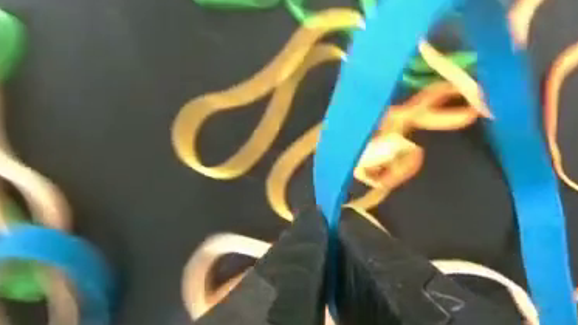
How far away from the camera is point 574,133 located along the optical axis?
17.7cm

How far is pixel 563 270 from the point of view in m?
0.18

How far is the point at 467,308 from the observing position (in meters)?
0.07

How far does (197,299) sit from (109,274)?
0.04 meters

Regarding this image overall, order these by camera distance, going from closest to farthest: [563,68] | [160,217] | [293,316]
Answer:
1. [293,316]
2. [563,68]
3. [160,217]

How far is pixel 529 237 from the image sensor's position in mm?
183

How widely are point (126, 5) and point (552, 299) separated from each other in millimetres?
190

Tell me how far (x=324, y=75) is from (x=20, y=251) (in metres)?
0.12

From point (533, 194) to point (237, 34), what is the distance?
12.1 cm

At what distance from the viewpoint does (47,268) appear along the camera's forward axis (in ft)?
0.61

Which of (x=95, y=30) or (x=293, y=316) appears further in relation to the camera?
(x=95, y=30)

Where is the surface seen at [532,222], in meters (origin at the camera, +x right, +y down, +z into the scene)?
(0.087, 0.021, 0.182)

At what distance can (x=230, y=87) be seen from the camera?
186 millimetres

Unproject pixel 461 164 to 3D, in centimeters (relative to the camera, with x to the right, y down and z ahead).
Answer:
(6.2, 0.1, 18.3)

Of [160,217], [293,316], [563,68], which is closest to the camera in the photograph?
[293,316]

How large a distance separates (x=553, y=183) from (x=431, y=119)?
4.9cm

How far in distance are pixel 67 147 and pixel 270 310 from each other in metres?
0.16

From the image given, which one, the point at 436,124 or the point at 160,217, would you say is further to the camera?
the point at 160,217

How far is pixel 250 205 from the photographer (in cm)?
19.4

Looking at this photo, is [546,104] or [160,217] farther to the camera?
[160,217]

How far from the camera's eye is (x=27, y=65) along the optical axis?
0.19m

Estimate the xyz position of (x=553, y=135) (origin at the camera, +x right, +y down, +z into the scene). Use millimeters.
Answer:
(93, -10, 177)

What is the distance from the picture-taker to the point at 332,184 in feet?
0.33
